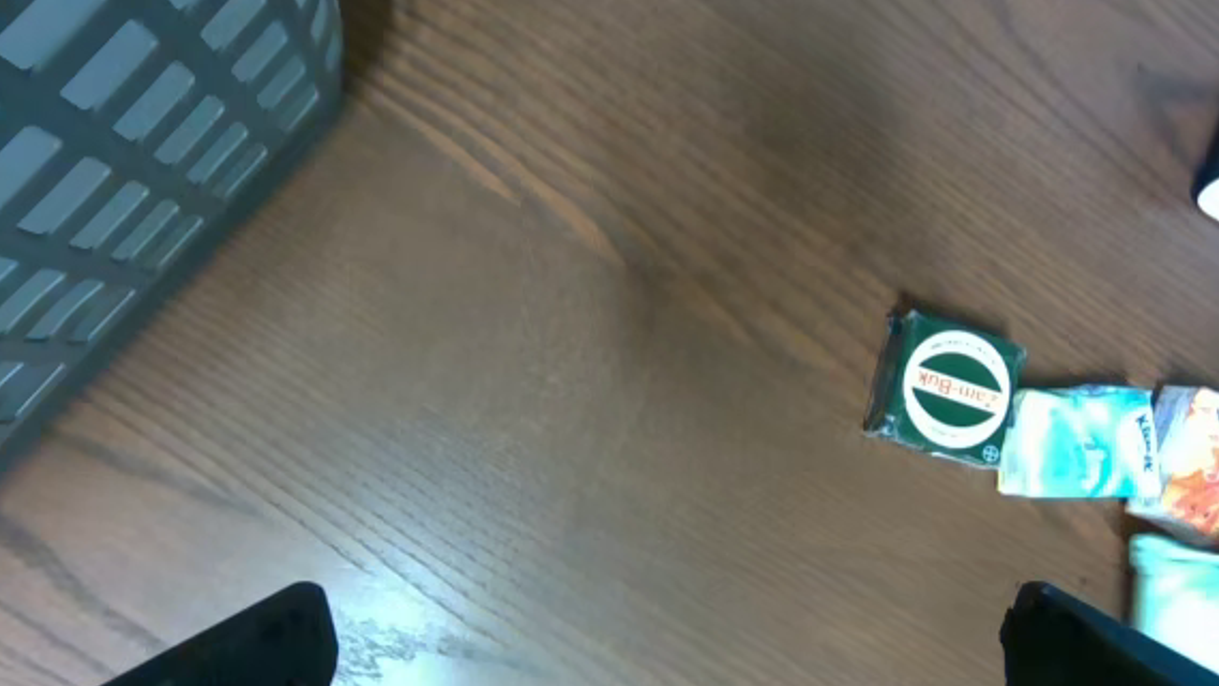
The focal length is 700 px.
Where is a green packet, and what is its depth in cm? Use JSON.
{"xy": [945, 380], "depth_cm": 33.0}
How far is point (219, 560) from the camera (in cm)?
30.1
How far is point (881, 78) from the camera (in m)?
0.367
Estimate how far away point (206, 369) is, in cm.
30.6
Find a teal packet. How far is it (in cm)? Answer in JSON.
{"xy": [1078, 453], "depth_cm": 33.2}
